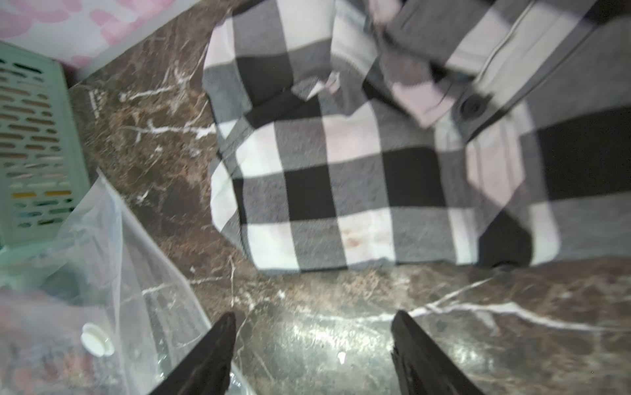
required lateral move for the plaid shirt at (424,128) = Right.
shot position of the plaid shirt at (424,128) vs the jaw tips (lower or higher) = Higher.
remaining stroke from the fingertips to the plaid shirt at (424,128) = 8.1 centimetres.
